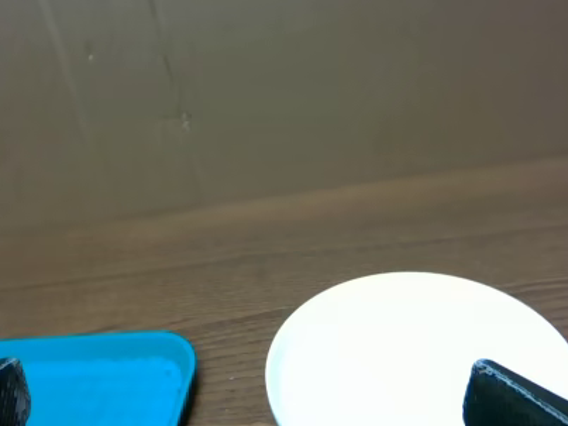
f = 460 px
Q: Distance from camera to the spot at pixel (375, 83) minus distance to the spot at pixel (126, 299): what is it? (in centimeters) Roughly is fine.
A: 11 cm.
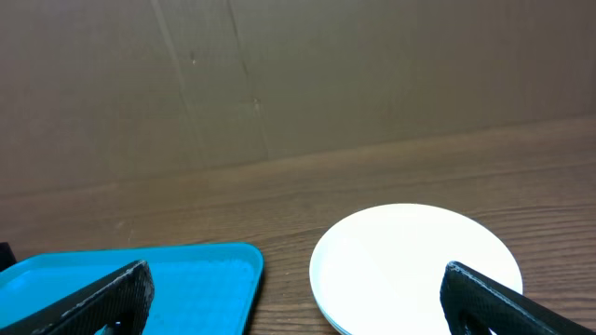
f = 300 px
Q: Distance from camera to the spot at pixel (168, 141) minus distance to the spot at pixel (481, 32): what is it? (in centimeters) Roughly is fine.
A: 16 cm.
